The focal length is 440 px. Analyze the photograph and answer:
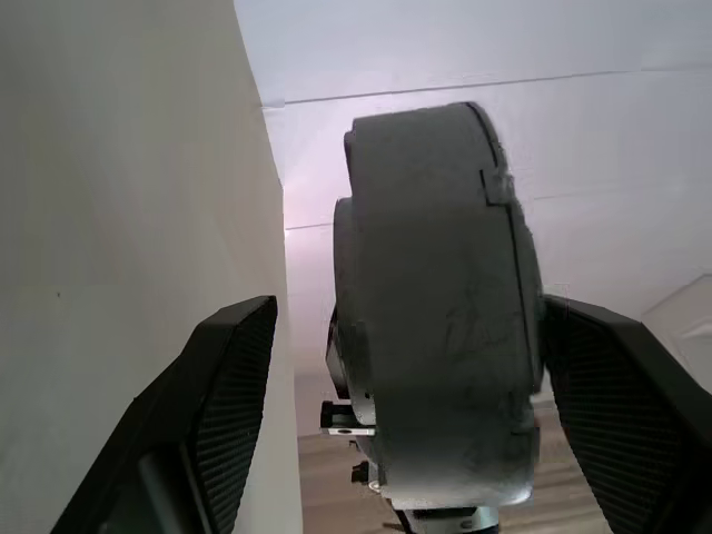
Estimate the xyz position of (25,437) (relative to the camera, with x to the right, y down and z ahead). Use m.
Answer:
(-0.096, 0.049, 0.125)

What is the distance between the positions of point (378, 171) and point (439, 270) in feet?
0.090

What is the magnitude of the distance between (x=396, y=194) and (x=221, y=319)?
0.045 m

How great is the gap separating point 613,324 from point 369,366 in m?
0.045

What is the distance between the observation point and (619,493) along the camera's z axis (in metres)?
0.072

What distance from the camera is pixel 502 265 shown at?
0.290ft

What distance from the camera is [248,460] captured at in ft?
0.275

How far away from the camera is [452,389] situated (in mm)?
85

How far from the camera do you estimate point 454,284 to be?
0.089 m

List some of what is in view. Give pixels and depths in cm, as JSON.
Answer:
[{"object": "housing", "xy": [434, 313], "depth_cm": 8.8}]

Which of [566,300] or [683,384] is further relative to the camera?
[566,300]

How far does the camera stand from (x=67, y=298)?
0.507ft

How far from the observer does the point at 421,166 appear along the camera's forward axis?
99 mm

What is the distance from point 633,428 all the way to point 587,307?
2.2cm

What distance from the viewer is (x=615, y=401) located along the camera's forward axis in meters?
0.071

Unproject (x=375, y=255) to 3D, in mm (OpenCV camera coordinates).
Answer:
(4, -3, 93)
